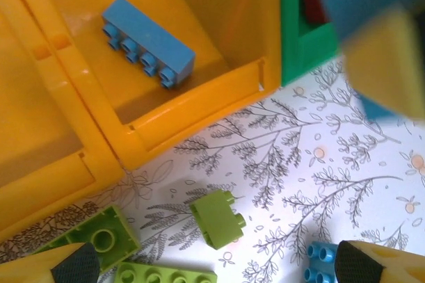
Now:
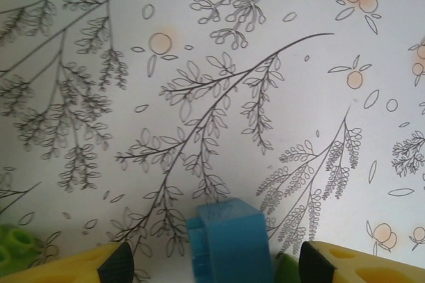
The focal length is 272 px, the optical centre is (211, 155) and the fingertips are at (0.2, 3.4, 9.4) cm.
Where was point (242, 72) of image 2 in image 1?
[353, 181]
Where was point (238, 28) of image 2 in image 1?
[356, 159]
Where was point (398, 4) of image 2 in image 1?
out of view
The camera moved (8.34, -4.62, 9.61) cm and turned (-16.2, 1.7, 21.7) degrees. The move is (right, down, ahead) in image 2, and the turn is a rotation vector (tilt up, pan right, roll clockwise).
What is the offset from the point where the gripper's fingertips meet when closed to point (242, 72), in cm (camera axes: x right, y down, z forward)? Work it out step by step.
Match in image 1: (353, 181)
Lens distortion: small
With the camera's turn undone = (353, 181) rotated by (16.2, -1.7, -21.7) degrees = (333, 51)
Shift in x = 333 - 242 = 91 px
Pixels from centre = 333 - 211 = 122 px
Depth = (focal length * move right - pixels from centre * move ahead) / shift = (272 * 8.34 - 122 * 9.61) / 91 = (2268.48 - 1172.42) / 91 = 1096.06 / 91 = 12.0 cm
Right of the camera = (x - centre x) * depth / focal length = (242 - 211) * 12.0 / 272 = 1.4 cm
Down from the camera = (y - centre y) * depth / focal length = (72 - 155) * 12.0 / 272 = -3.7 cm
Offset = (right, down, depth) - fingertips = (1.4, -3.7, 12.0) - (0.2, 3.4, 9.4) = (1.2, -7.1, 2.6) cm
Between the fingers? no
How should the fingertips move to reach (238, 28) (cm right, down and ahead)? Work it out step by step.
Match in image 1: (356, 159)
Lens distortion: small
With the camera's turn undone = (356, 159) rotated by (16.2, -1.7, -21.7) degrees = (331, 26)
Shift in x = 331 - 238 = 93 px
Pixels from centre = 331 - 211 = 120 px
Depth = (focal length * move right - pixels from centre * move ahead) / shift = (272 * 8.34 - 120 * 9.61) / 93 = (2268.48 - 1153.2) / 93 = 1115.28 / 93 = 12.0 cm
Right of the camera = (x - centre x) * depth / focal length = (238 - 211) * 12.0 / 272 = 1.2 cm
Down from the camera = (y - centre y) * depth / focal length = (28 - 155) * 12.0 / 272 = -5.6 cm
Offset = (right, down, depth) - fingertips = (1.2, -5.6, 12.0) - (0.2, 3.4, 9.4) = (1.0, -9.0, 2.6) cm
Between the fingers? no
